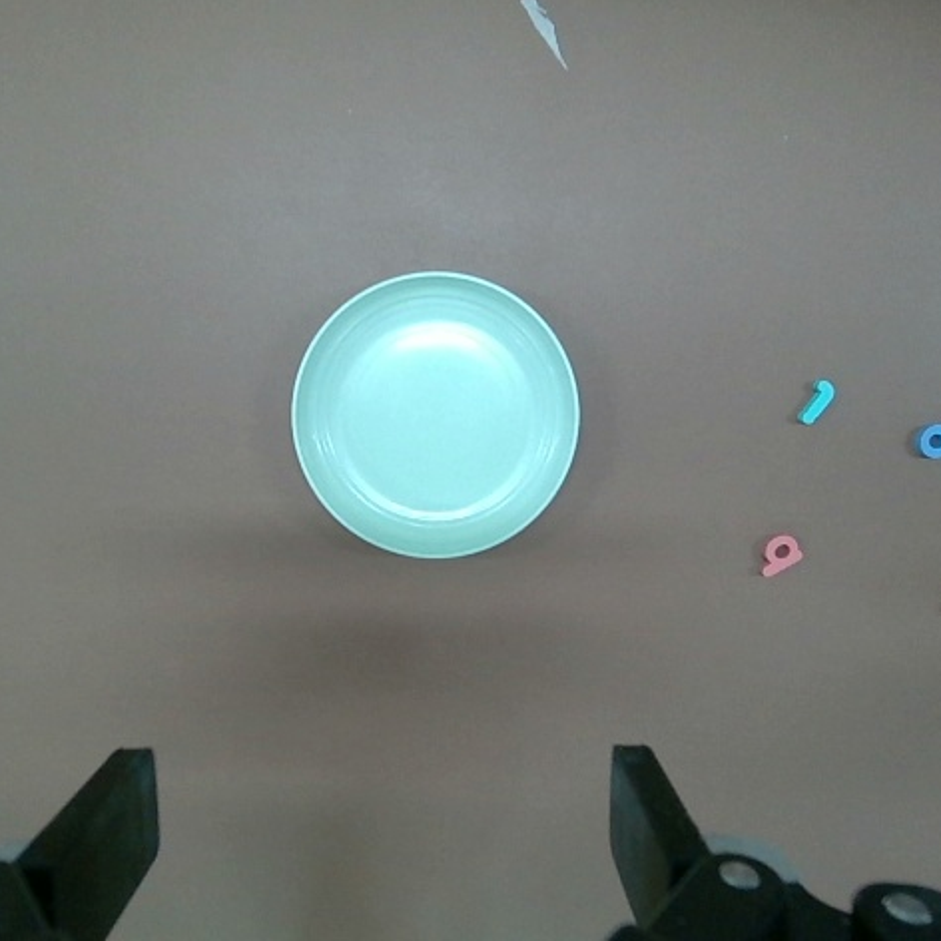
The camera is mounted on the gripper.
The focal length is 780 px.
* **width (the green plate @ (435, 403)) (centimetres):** 20
